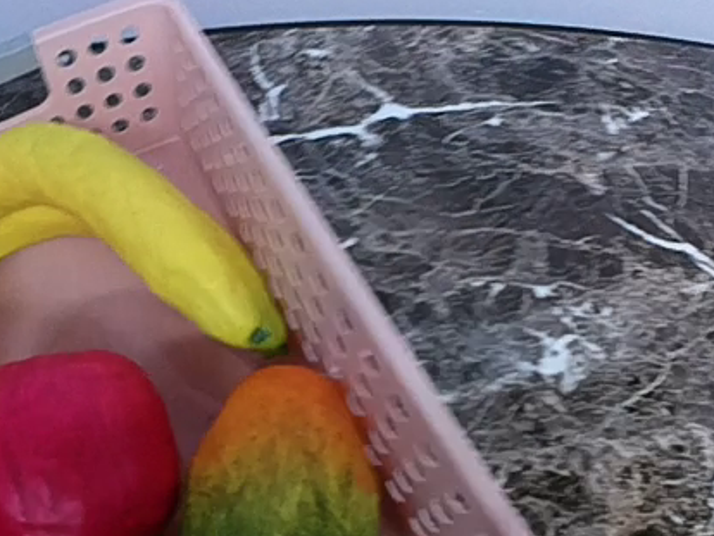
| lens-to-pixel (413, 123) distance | 12.5 inches |
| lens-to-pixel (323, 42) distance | 13.8 inches |
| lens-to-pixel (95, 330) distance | 9.3 inches |
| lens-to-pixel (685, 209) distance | 11.9 inches |
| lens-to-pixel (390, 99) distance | 12.9 inches |
